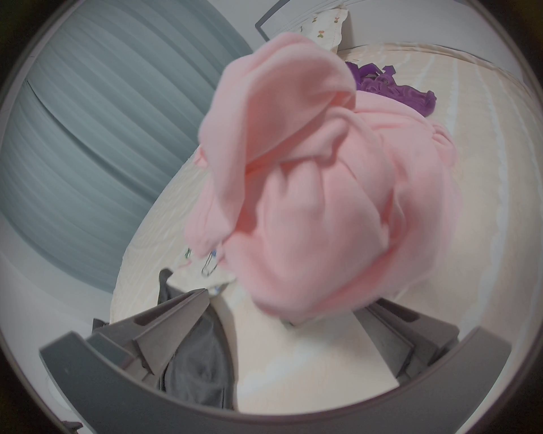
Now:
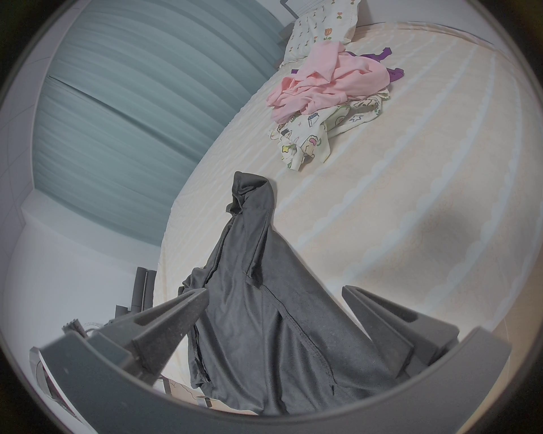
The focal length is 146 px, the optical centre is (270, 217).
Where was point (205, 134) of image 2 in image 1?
[162, 170]
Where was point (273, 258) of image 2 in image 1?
out of view
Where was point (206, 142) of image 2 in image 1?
[162, 179]
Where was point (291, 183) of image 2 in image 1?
[268, 336]
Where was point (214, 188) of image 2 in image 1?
[154, 260]
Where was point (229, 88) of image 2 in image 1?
[192, 119]
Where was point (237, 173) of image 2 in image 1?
[162, 274]
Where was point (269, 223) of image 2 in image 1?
[232, 408]
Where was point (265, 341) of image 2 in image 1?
out of view
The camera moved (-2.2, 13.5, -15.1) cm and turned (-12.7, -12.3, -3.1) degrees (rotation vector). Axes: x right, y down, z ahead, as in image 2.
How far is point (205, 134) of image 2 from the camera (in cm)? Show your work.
In image 1: (162, 170)
Lens distortion: too large to triangulate
Depth by eye ≈ 128.0 cm
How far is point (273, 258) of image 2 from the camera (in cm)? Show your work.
In image 1: out of view, so can't triangulate
Depth by eye ≈ 22.8 cm
